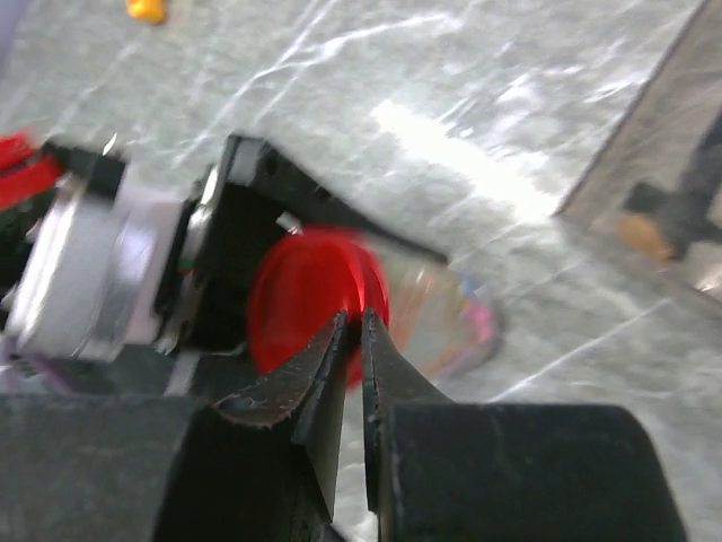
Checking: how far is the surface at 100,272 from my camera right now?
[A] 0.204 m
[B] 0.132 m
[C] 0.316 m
B

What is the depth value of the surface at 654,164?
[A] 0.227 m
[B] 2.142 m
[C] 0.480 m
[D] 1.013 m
A

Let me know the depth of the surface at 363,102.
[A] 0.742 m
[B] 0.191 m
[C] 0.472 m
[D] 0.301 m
D

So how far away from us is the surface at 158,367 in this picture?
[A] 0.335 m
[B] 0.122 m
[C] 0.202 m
A

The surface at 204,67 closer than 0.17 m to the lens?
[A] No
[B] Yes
A

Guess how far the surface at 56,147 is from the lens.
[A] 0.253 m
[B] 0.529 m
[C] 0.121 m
C

